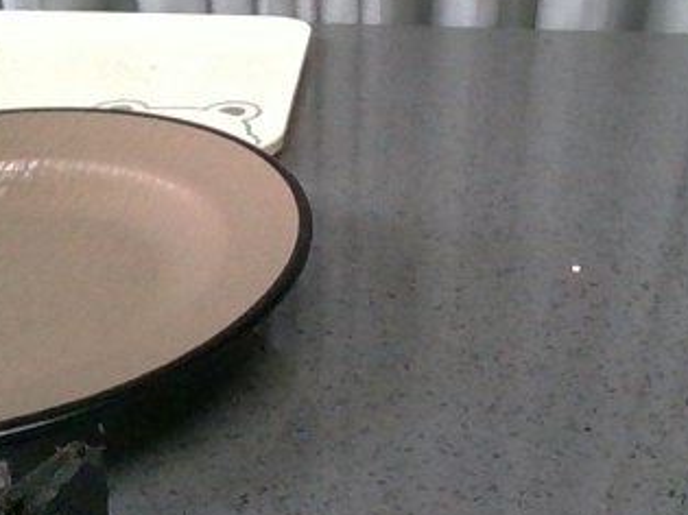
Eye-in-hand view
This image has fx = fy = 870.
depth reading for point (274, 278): 0.264 m.
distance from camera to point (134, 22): 0.681 m.
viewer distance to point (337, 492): 0.253 m.
